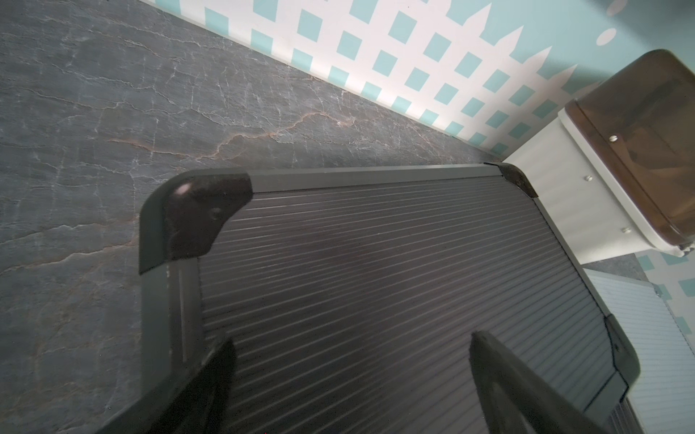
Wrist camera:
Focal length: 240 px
Please state the horizontal and vertical adjustment that aligns the gripper's axis with the lid. Give it in centimeters.
Roughly 30.7 cm right and 5.3 cm up.
What's the distance to the lid from the camera position? Give it in centimeters.
26.2 cm, roughly.
